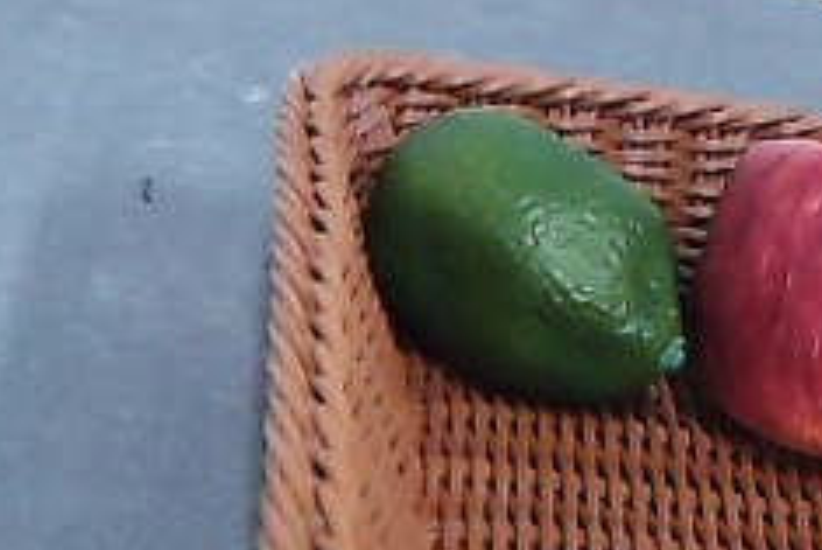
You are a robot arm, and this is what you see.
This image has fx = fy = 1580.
Hey, how wide's the green avocado-like fruit (cm)? Just the number. 5.7
In the real world, how long is the green avocado-like fruit (cm)? Just the number. 8.1
Estimate the distance from the camera to the green avocado-like fruit. In cm, please. Just the number. 35.0
